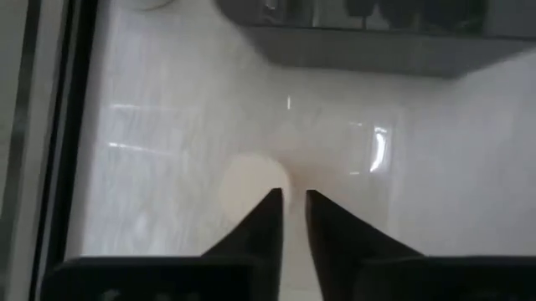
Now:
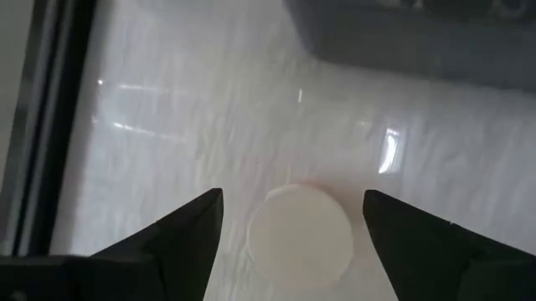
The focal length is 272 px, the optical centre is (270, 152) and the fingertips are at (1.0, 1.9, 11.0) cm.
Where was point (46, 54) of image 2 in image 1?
[55, 82]
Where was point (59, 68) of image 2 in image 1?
[66, 93]
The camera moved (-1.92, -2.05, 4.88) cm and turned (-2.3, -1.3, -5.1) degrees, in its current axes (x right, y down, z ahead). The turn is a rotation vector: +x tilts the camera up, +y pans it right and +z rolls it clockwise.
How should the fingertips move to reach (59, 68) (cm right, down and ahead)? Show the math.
In image 1: (66, 93)
Lens distortion: small
With the camera's turn undone = (66, 93) rotated by (2.3, 1.3, 5.1) degrees = (80, 65)
Shift in x = 80 - 59 = 21 px
Pixels from centre = 80 - 270 = -190 px
Depth = (focal length * move right - pixels from centre * move ahead) / shift = (272 * (-1.92) - (-190) * 4.88) / 21 = (-522.24 - (-927.2)) / 21 = 404.96 / 21 = 19.3 cm
Right of the camera ≈ -15.2 cm
Down from the camera ≈ -6.1 cm
From the fingertips = (right, down, depth) - fingertips = (-15.2, -6.1, 19.3) - (1.0, 1.9, 11.0) = (-16.2, -8.0, 8.3) cm
Is that point where the fingertips would close? no
